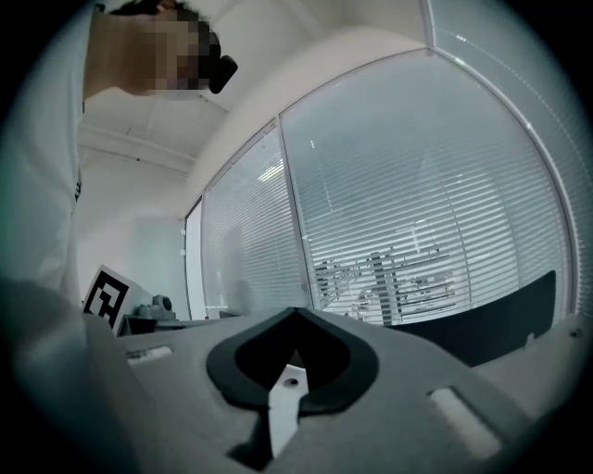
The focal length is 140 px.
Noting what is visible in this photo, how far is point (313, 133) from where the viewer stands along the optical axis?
0.645 meters

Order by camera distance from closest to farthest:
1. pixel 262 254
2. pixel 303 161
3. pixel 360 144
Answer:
pixel 360 144
pixel 303 161
pixel 262 254

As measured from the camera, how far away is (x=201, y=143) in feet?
5.767

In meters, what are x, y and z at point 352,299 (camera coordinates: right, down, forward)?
(0.205, 0.238, 0.484)

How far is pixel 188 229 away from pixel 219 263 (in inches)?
47.70

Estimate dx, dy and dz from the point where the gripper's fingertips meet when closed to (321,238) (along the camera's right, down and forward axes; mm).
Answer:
(106, -46, 470)

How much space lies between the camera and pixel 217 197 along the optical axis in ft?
3.827

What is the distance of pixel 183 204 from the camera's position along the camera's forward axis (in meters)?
1.914

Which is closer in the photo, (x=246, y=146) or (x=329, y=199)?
(x=329, y=199)

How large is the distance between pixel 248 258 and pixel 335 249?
544 mm

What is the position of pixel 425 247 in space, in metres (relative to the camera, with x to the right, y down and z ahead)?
(0.411, 0.036, 0.359)

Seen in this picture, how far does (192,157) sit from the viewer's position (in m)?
1.867

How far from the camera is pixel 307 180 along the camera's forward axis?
643 millimetres

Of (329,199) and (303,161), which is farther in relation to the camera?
(303,161)

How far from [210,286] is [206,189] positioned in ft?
3.408

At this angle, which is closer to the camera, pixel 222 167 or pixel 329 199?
pixel 329 199

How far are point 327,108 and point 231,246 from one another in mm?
1071

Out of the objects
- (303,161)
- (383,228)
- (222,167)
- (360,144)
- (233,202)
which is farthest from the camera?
(222,167)

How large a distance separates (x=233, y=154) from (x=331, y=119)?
2.908 ft

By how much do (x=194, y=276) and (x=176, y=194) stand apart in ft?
4.846

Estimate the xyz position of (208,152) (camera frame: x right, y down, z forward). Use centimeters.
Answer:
(-121.4, -115.0, 154.6)

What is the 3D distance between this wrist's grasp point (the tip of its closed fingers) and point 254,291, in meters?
0.767

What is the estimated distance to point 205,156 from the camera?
160.1cm

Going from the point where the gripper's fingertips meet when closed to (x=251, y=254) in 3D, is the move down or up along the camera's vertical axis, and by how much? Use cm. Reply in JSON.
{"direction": "down", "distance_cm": 5.3}

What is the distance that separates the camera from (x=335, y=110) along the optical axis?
57.8cm

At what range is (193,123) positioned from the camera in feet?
4.758

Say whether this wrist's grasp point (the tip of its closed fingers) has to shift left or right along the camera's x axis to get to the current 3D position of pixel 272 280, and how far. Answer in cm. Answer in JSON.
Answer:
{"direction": "left", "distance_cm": 12.5}
